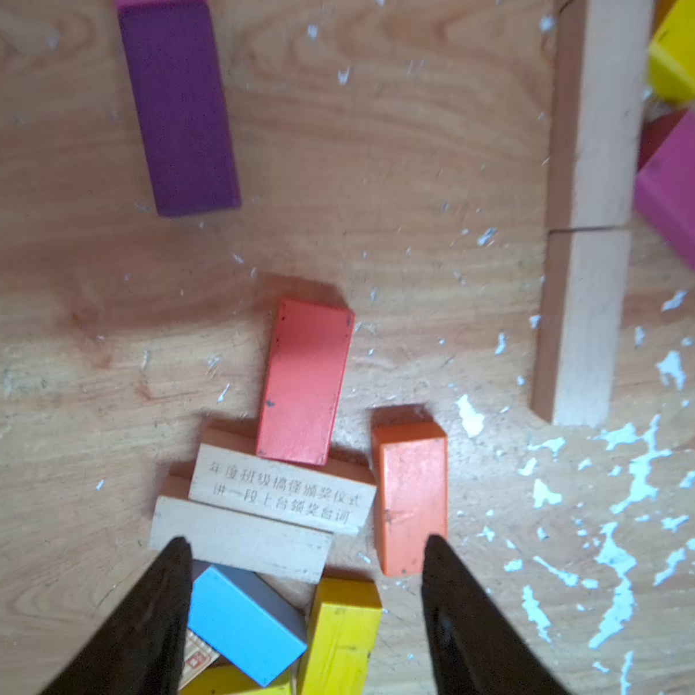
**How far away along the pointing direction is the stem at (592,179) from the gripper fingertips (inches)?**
approximately 3.7 inches

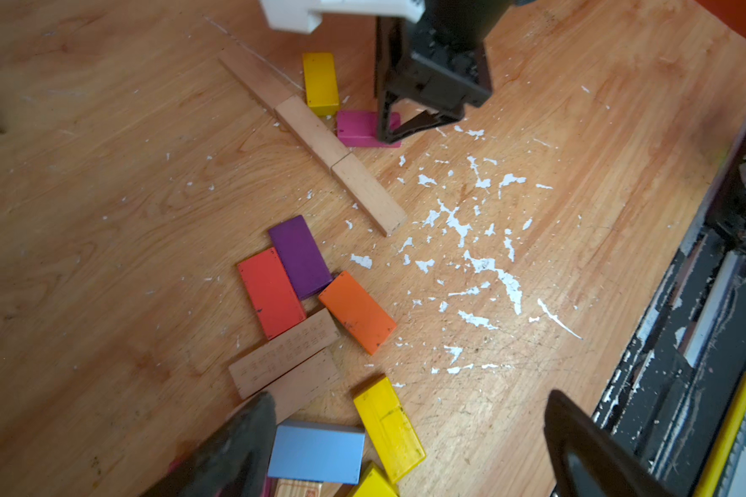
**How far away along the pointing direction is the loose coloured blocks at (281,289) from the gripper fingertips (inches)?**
approximately 4.7 inches

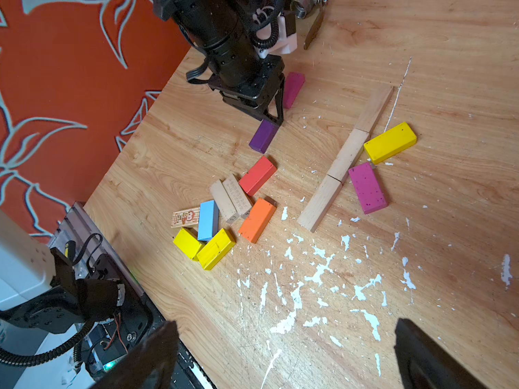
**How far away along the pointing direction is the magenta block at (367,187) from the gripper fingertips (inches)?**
approximately 8.4 inches

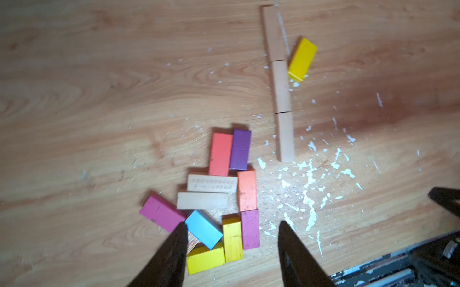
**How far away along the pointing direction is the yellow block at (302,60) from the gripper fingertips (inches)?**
approximately 8.7 inches

